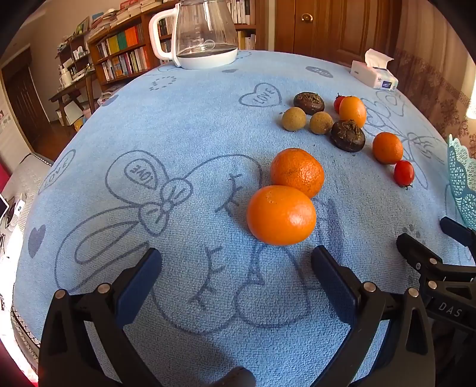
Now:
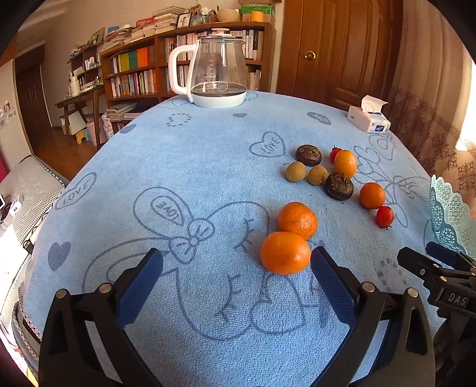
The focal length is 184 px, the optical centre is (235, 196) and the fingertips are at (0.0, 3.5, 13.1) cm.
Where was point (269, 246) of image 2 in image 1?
[259, 205]
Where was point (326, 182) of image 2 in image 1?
[332, 131]
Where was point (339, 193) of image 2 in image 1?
[348, 142]
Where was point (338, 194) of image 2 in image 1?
[347, 144]
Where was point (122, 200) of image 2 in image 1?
[96, 170]
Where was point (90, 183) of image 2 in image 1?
[69, 160]
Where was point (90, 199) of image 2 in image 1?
[66, 175]
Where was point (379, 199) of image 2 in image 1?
[396, 152]
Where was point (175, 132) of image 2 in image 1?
[157, 95]
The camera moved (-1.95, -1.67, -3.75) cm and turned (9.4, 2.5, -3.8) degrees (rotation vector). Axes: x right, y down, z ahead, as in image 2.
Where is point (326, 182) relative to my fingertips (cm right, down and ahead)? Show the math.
Same point in image 1: (332, 131)
Lens distortion: too large to triangulate
Depth by eye ≈ 21.9 cm
Right of the camera ≈ 11.9 cm
Down from the camera ≈ -1.8 cm
Offset = (right, down, depth) - fingertips = (11.9, -1.8, 21.9) - (0.0, 3.5, 13.1) = (11.9, -5.3, 8.8) cm
Between the fingers? no
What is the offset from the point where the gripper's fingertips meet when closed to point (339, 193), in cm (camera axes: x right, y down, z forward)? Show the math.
Same point in image 1: (348, 142)
Lens distortion: too large to triangulate
Depth by eye ≈ 20.6 cm
Right of the camera ≈ 13.0 cm
Down from the camera ≈ -0.4 cm
Offset = (right, down, depth) - fingertips = (13.0, -0.4, 20.6) - (0.0, 3.5, 13.1) = (13.0, -3.9, 7.5) cm
Between the fingers? no
